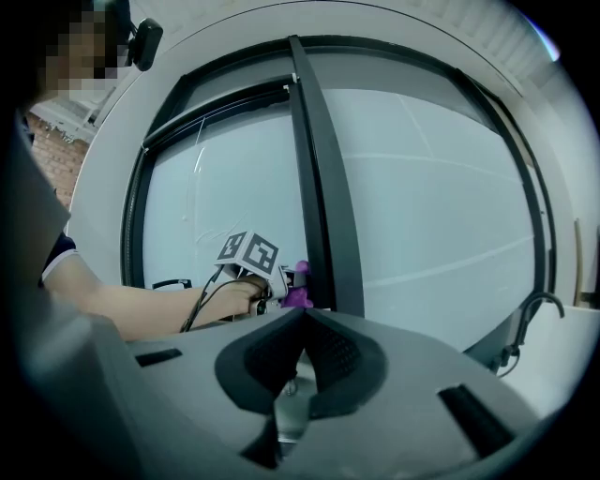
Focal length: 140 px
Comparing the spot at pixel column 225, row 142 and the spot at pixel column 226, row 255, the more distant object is the spot at pixel column 225, row 142.
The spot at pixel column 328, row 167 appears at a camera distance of 309 millimetres.
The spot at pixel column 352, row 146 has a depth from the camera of 408 millimetres.
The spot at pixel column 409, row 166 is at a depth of 386 millimetres.
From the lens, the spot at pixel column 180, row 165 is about 469 millimetres away.
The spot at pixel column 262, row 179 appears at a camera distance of 427 millimetres.
